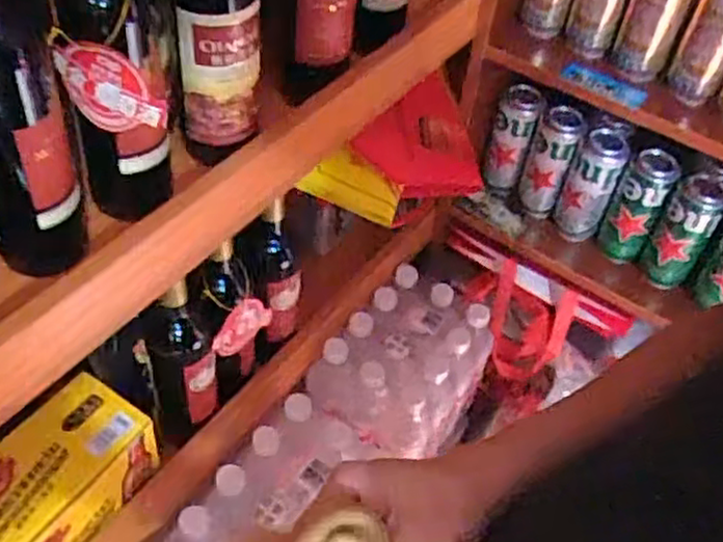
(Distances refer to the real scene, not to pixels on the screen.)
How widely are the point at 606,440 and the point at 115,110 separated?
40.3cm

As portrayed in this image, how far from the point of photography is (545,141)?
1.069 m

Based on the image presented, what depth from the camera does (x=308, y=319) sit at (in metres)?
1.026

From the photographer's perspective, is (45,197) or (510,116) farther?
(510,116)

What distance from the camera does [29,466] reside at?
747mm

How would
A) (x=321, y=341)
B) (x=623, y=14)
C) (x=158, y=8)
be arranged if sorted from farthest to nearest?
(x=321, y=341), (x=623, y=14), (x=158, y=8)

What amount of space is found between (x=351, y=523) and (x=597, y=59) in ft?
2.447

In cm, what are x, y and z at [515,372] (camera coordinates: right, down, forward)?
(23.2, 15.2, 115.6)

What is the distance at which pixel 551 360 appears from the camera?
1.136m

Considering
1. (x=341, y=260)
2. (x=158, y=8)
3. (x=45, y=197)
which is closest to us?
(x=45, y=197)

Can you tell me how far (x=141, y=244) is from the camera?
0.573 metres

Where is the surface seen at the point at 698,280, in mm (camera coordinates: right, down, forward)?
(466, 13, 1061)

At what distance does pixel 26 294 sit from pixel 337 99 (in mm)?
331

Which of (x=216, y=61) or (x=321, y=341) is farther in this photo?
(x=321, y=341)

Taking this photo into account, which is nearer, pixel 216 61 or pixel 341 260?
pixel 216 61

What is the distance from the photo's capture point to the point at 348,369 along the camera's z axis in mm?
996

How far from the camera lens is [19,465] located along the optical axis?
75.0 centimetres

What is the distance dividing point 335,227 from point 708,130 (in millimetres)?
512

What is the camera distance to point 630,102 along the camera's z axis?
899mm

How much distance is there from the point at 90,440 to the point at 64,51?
0.414 meters

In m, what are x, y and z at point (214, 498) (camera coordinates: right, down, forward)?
(-0.166, 0.256, 0.859)

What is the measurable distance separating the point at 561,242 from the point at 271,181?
1.987 feet

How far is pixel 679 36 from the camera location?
2.870 feet
